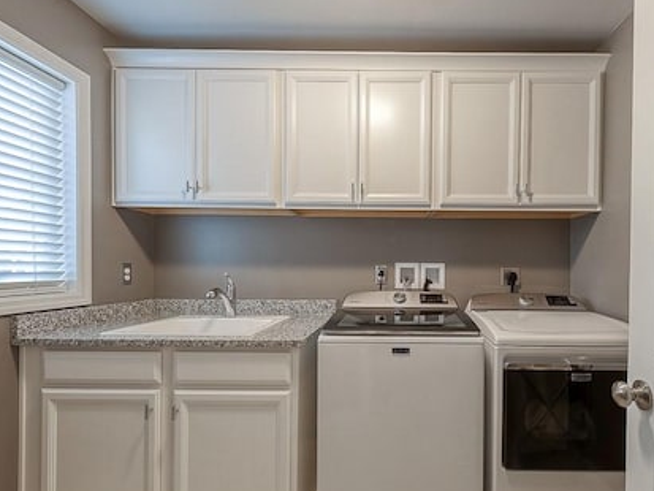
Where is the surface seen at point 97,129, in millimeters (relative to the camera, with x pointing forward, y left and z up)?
(2362, 1049, 537)

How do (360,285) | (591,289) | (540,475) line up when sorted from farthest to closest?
(360,285) > (591,289) > (540,475)

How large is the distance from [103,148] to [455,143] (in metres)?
1.69

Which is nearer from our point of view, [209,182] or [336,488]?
[336,488]

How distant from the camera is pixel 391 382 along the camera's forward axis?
69.1 inches

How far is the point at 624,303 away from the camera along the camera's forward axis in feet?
6.05

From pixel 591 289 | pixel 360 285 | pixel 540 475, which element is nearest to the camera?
pixel 540 475

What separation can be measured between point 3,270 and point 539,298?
2.37 metres

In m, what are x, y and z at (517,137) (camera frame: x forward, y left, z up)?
(2.14, -0.93, 0.53)

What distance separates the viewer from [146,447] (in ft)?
6.14

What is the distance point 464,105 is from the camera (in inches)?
85.9

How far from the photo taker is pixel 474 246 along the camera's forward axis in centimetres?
248

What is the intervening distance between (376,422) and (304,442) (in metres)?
0.35

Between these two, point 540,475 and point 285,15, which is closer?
point 540,475

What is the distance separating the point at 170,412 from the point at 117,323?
2.11 feet

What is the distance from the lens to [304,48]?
2451mm

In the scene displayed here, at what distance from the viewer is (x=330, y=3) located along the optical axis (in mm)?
2049

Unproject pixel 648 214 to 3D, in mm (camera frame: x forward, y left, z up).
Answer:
(775, -599, 58)

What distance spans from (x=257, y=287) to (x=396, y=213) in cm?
90

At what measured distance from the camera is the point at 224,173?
2356mm

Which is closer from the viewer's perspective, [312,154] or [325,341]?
[325,341]

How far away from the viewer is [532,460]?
1.61 metres

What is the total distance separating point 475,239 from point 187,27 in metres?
1.80
